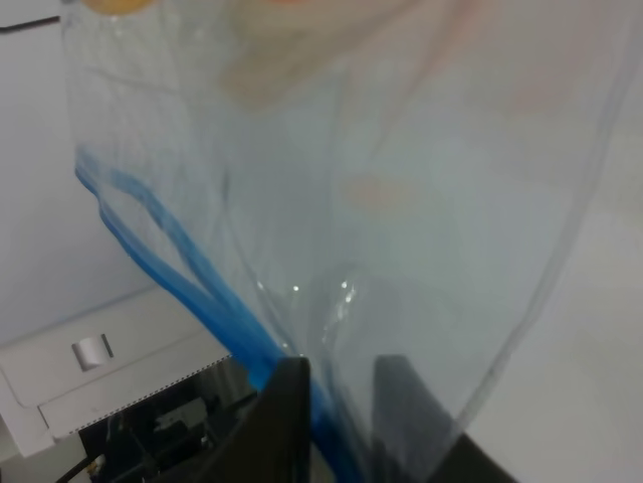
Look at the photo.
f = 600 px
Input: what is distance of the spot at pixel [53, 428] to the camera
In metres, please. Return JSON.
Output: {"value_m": 1.279}
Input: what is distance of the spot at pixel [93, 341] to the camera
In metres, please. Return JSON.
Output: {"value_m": 1.229}
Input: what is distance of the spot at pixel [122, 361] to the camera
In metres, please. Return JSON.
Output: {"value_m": 1.282}
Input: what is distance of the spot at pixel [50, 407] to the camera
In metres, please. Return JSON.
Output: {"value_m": 1.254}
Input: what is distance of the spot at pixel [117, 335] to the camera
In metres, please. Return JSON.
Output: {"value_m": 1.246}
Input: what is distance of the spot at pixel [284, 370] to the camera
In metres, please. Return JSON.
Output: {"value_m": 0.108}
